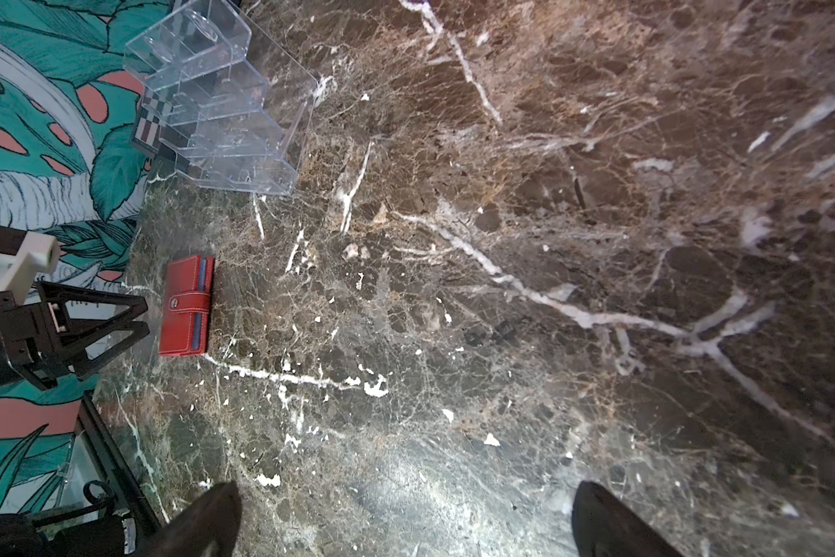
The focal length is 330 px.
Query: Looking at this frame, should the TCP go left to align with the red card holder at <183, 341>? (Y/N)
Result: Y
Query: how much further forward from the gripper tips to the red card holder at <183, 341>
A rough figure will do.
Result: 25 centimetres
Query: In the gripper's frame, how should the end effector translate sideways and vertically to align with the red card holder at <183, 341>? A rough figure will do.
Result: 24 centimetres left; 11 centimetres down
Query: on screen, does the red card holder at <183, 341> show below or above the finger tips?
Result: above
